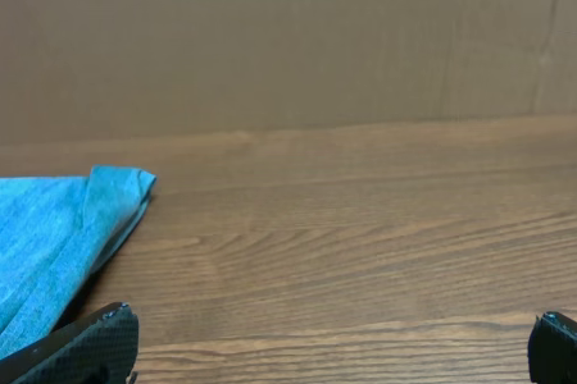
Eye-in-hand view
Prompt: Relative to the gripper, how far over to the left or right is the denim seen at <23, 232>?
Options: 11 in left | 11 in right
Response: 11 in left

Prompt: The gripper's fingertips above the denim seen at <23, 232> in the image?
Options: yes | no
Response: no

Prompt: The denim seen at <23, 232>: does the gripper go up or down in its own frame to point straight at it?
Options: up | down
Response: down

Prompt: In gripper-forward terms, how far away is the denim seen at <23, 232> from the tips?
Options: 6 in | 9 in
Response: 9 in

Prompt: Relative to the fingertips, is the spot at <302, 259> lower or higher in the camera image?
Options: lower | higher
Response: higher

